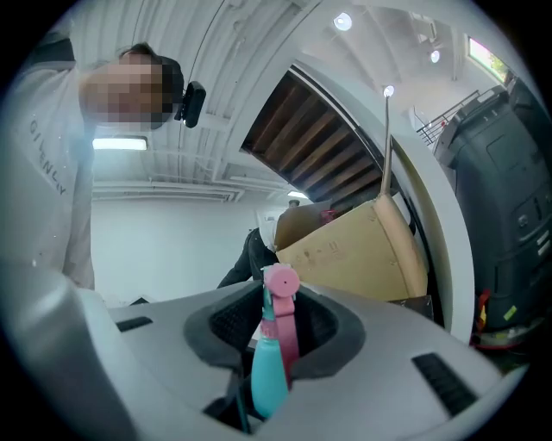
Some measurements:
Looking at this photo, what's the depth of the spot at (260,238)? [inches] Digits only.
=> 41.0
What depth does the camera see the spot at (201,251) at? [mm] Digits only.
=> 2203
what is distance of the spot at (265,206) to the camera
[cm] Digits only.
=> 335.7
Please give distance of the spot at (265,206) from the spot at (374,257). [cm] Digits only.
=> 314.5
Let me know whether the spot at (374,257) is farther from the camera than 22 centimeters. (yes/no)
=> Yes
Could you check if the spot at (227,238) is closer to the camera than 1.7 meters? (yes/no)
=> No
